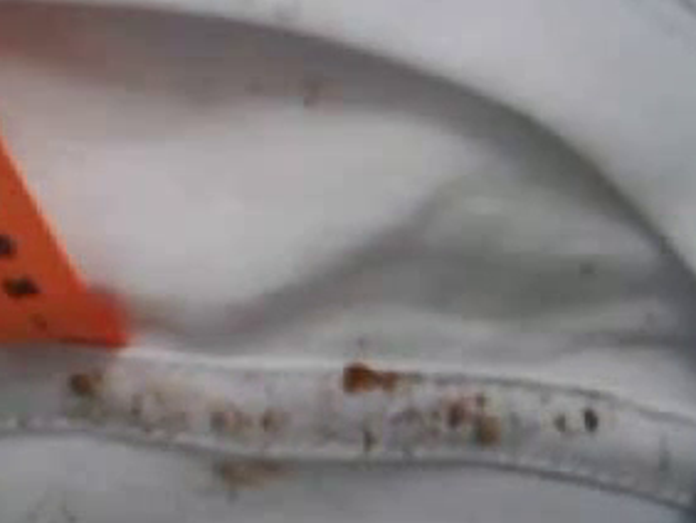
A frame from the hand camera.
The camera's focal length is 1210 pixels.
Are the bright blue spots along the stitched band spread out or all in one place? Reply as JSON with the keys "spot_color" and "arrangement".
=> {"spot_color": "brown, not bright blue", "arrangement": "spread out along the band"}
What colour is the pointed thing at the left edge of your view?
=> Orange
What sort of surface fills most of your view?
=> Soft, whitish, fabric-like material
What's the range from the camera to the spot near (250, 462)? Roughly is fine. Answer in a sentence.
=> Measured from the camera, the spot near (250, 462) is 12cm away.
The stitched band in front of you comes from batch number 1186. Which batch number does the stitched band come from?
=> The stitched band comes from batch number 1186.
